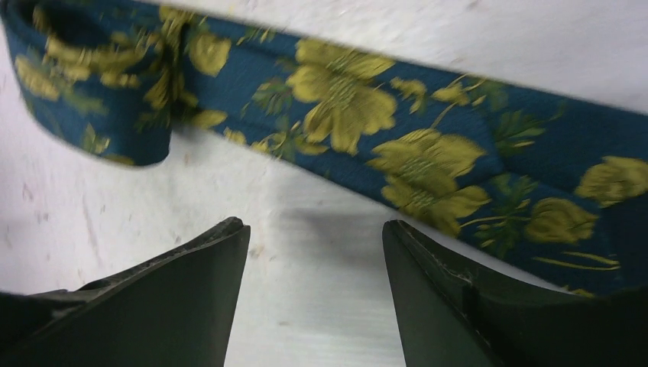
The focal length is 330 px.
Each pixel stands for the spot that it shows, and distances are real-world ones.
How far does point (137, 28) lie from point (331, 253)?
0.14 m

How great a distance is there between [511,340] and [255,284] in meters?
0.15

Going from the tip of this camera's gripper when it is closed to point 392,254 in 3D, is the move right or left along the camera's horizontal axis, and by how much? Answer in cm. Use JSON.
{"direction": "right", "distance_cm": 3.2}

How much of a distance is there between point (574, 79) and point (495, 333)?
105 mm

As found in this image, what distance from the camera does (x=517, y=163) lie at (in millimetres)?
121

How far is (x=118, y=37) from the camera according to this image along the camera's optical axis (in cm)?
15.3

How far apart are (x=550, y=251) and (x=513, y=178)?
3.3 centimetres

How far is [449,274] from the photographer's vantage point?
82mm

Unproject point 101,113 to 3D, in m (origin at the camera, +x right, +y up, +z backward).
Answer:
(-0.094, 0.030, -0.140)

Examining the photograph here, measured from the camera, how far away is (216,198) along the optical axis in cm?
18.6

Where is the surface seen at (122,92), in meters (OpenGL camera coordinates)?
(-0.082, 0.038, -0.136)

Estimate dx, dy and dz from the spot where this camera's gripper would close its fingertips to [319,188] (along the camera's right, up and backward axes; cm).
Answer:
(0.2, 1.6, -1.2)

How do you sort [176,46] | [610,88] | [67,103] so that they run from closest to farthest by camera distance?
[610,88], [67,103], [176,46]

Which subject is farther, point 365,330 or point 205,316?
point 365,330

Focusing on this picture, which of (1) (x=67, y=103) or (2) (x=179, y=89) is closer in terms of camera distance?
(1) (x=67, y=103)

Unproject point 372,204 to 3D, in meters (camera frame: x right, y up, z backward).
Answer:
(0.023, -0.010, -0.153)

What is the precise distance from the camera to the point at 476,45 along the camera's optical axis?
0.13 m

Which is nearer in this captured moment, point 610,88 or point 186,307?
point 186,307

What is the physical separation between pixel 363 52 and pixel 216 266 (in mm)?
102

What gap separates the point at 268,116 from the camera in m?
0.16

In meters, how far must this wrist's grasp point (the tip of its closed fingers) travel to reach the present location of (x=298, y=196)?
0.02

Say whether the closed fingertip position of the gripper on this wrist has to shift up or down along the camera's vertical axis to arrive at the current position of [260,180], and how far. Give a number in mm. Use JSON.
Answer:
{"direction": "up", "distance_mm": 20}

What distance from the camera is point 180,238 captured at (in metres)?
0.20

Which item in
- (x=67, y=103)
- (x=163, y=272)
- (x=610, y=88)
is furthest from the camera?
(x=67, y=103)

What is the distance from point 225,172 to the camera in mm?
180

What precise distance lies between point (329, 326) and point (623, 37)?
0.17 meters

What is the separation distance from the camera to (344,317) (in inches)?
6.68
